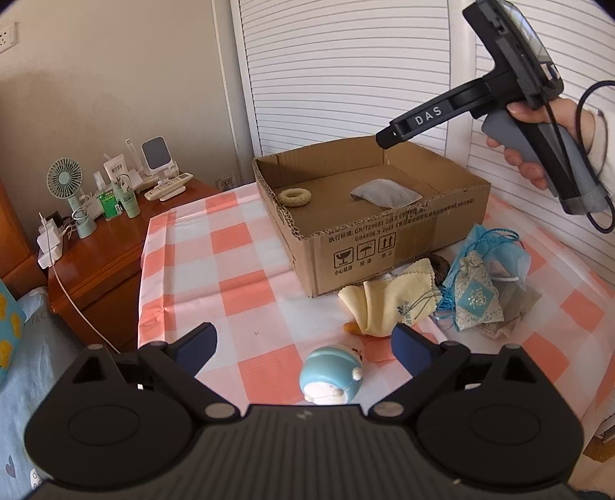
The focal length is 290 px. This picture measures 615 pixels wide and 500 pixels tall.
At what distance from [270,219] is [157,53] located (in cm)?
77.2

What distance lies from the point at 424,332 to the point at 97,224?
2.537 ft

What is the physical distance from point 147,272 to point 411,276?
0.337 metres

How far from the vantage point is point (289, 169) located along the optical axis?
45.9cm

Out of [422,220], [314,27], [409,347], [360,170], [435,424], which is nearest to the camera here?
[435,424]

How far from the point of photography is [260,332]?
269mm

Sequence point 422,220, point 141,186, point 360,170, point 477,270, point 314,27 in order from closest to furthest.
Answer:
point 477,270 → point 422,220 → point 360,170 → point 314,27 → point 141,186

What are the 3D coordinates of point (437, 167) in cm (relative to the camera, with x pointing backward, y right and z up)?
(-38.1, 20.1, 13.6)

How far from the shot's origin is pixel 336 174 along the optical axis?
0.492 meters

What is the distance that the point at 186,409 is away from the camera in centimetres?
6.0

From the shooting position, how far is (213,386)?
0.226m

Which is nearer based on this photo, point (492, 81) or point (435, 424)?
point (435, 424)

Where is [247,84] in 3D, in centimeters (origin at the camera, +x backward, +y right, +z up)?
(-88.3, -20.2, 63.0)

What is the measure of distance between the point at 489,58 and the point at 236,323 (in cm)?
57.8

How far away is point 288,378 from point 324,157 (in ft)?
1.207

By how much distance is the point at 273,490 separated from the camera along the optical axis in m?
0.036

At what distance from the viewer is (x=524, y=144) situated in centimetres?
16.5

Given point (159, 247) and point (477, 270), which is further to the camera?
point (159, 247)

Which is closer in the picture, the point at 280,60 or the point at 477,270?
the point at 477,270

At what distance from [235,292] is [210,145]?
843 millimetres

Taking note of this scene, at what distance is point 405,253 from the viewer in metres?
0.299

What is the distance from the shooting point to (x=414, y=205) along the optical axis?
0.867 ft

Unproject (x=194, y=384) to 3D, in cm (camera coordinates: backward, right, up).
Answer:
(-7.1, -3.0, -3.5)
